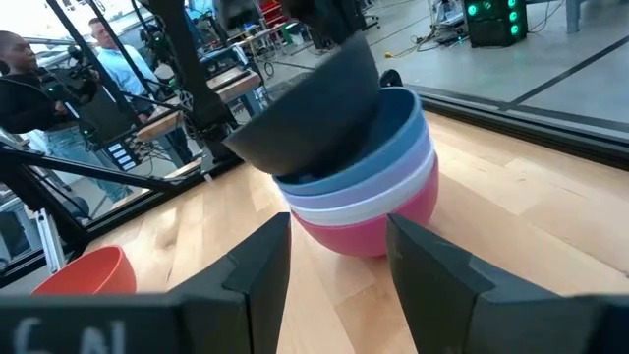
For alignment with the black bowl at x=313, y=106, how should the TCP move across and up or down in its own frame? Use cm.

left: 1.1 centimeters, up: 2.4 centimeters

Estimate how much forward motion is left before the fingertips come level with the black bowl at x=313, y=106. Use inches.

4.8 inches

